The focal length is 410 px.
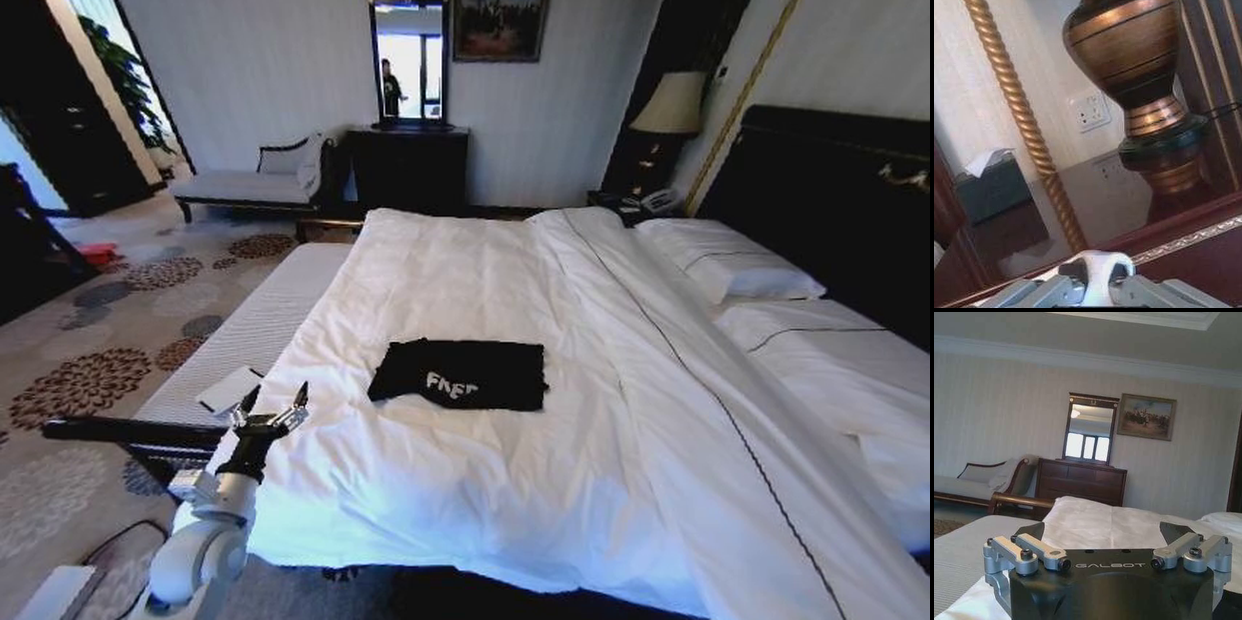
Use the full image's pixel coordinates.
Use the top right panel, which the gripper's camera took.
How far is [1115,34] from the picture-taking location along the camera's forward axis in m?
0.61

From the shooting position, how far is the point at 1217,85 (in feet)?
3.15

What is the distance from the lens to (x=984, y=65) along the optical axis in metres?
0.92

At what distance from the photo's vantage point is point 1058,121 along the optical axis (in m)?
0.96

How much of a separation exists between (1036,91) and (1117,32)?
37.4cm

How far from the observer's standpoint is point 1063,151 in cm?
98.3

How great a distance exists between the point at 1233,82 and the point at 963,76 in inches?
24.13

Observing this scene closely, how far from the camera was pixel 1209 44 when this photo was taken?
943mm

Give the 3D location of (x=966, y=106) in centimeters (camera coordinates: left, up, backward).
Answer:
(27.6, 10.8, -93.7)

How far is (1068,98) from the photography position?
0.95 m

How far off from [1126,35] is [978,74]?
0.43 metres

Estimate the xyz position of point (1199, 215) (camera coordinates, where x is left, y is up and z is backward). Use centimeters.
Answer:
(-12.8, -7.1, -47.9)

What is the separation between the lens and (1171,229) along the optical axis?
1.572ft

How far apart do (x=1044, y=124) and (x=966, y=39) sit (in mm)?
253
